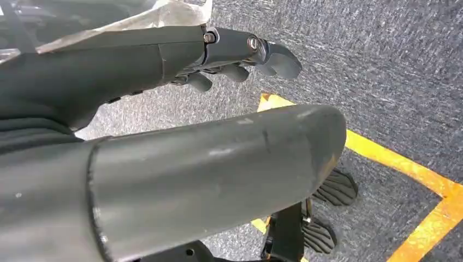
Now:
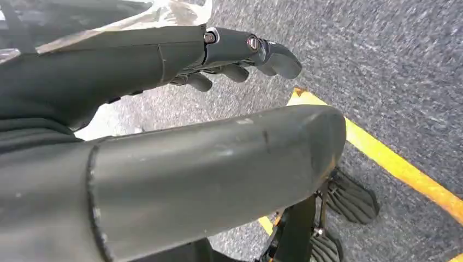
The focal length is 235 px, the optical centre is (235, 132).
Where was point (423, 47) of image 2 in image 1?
[362, 40]
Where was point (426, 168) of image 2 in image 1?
[388, 143]
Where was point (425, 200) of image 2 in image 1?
[393, 171]
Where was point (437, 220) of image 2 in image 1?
[406, 187]
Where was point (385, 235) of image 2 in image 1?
[367, 211]
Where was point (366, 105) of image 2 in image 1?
[327, 98]
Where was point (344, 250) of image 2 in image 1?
[336, 233]
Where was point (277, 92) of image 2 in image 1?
[246, 100]
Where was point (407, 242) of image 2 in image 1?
[387, 212]
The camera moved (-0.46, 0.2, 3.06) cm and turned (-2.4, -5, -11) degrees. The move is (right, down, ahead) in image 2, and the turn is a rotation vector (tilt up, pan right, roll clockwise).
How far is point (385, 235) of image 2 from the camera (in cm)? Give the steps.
In image 1: (367, 211)
Lens distortion: small
Without the rotation = (367, 211) rotated by (2.4, 5, 11) degrees = (375, 230)
Shift in x = 375 - 385 = -10 px
Pixels from centre = 375 - 235 = 140 px
Depth = (focal length * move right - pixels from centre * move ahead) / shift = (235 * (-0.46) - 140 * 3.06) / (-10) = (-108.1 - 428.4) / (-10) = -536.5 / (-10) = 53.6 cm
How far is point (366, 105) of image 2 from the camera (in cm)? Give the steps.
In image 1: (327, 98)
Lens distortion: small
Without the rotation = (327, 98) rotated by (2.4, 5, 11) degrees = (358, 107)
Shift in x = 358 - 366 = -8 px, too small to triangulate
Depth: about 53.6 cm
